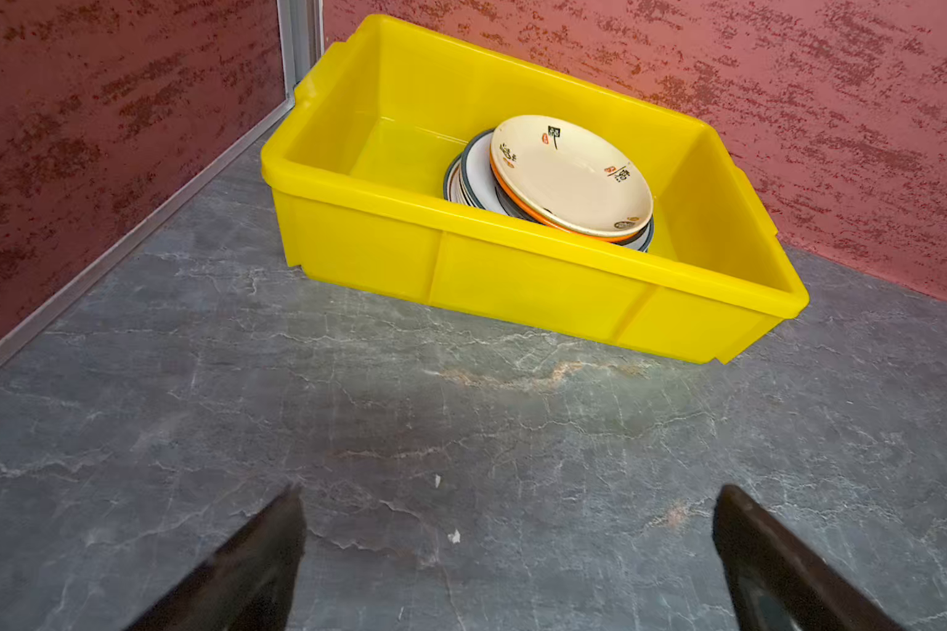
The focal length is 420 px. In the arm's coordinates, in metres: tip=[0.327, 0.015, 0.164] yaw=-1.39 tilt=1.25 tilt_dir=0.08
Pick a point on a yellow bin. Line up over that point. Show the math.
Yellow bin: at (404, 90)
Spot straight below the gripper: (416, 617)
Error right in the picture ≈ -0.075 m
Error up in the picture ≈ 0.398 m
Picture right, in the arm's axes = (cos(yaw), sin(yaw)) = (cos(-1.39), sin(-1.39)) = (0.180, -0.984)
Picture up, in the arm's axes = (-sin(yaw), cos(yaw)) = (0.984, 0.180)
Move = error right × picture right + error up × picture up = -0.075 × (0.180, -0.984) + 0.398 × (0.984, 0.180) = (0.378, 0.145) m
Goal = tip + move = (0.327, 0.015) + (0.378, 0.145) = (0.705, 0.160) m
Distance to move = √(0.378² + 0.145²) = 0.405 m
Already lined up (within 0.02 m)? 0.405 ≥ 0.02, so no
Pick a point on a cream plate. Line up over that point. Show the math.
Cream plate: at (569, 175)
Spot straight below the gripper: (416, 617)
Error right in the picture ≈ 0.089 m
Error up in the picture ≈ 0.300 m
Picture right, in the arm's axes = (cos(yaw), sin(yaw)) = (cos(-1.39), sin(-1.39)) = (0.180, -0.984)
Picture up, in the arm's axes = (-sin(yaw), cos(yaw)) = (0.984, 0.180)
Move = error right × picture right + error up × picture up = 0.089 × (0.180, -0.984) + 0.300 × (0.984, 0.180) = (0.311, -0.034) m
Goal = tip + move = (0.327, 0.015) + (0.311, -0.034) = (0.638, -0.019) m
Distance to move = √(0.311² + (-0.034)²) = 0.313 m
Already lined up (within 0.02 m)? 0.313 ≥ 0.02, so no
